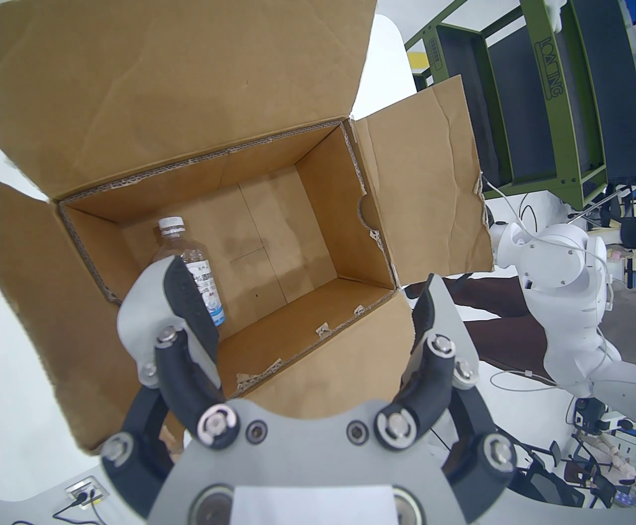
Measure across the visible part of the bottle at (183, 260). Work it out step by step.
True size ~ 13.5 cm
Opposite edges: (161, 232), (223, 310)
Size in pixels = sqrt((223 - 161)**2 + (310 - 232)**2) = 100 px
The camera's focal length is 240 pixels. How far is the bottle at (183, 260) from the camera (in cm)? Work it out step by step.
Distance = focal length * true size / size in pixels = 240 * 13.5 / 100 = 32.4 cm
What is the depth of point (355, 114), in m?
0.48
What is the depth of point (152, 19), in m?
0.12
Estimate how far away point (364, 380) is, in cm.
27.9
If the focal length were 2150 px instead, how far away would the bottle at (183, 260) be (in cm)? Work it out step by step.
Distance = focal length * true size / size in pixels = 2150 * 13.5 / 100 = 290.2 cm
